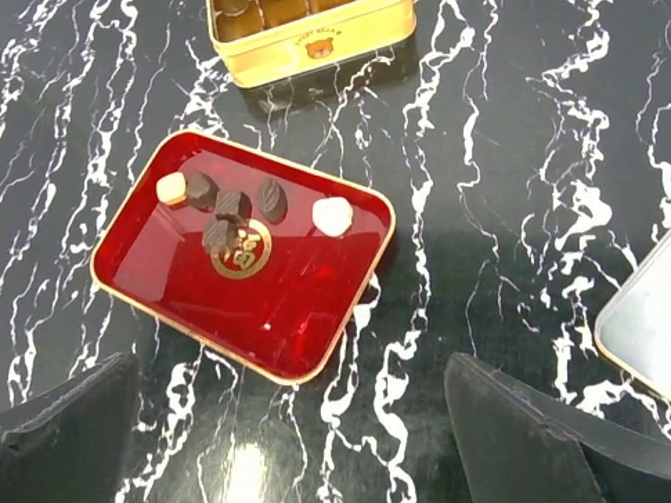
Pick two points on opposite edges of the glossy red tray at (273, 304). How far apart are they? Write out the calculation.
Real size ≈ 16.7 cm
Edge pixels: (194, 336), (287, 162)
Size in pixels = √((287 - 194)² + (336 - 162)²) = 197 px
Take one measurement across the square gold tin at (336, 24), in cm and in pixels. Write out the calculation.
Real size ≈ 18.6 cm
Edge pixels: (209, 24), (414, 24)
Size in pixels = 414 - 209 = 205 px
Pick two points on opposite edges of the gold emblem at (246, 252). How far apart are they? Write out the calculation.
Real size ≈ 5.3 cm
Edge pixels: (223, 275), (268, 232)
Size in pixels = √((268 - 223)² + (275 - 232)²) = 62 px
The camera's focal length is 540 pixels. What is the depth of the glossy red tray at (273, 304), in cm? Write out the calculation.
Distance = focal length · real size / size in pixels = 540 · 16.7 / 197 = 45.8 cm
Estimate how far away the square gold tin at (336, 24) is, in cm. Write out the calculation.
Distance = focal length · real size / size in pixels = 540 · 18.6 / 205 = 49.0 cm
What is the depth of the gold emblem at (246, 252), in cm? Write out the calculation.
Distance = focal length · real size / size in pixels = 540 · 5.3 / 62 = 46.2 cm
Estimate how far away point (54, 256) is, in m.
0.52
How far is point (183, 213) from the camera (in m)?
0.49
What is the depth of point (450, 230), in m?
0.42
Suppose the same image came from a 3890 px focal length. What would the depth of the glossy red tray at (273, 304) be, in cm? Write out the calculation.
Distance = focal length · real size / size in pixels = 3890 · 16.7 / 197 = 329.8 cm
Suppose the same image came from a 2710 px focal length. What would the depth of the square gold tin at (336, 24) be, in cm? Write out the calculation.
Distance = focal length · real size / size in pixels = 2710 · 18.6 / 205 = 245.9 cm
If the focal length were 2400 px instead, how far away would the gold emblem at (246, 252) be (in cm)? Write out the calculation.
Distance = focal length · real size / size in pixels = 2400 · 5.3 / 62 = 205.2 cm
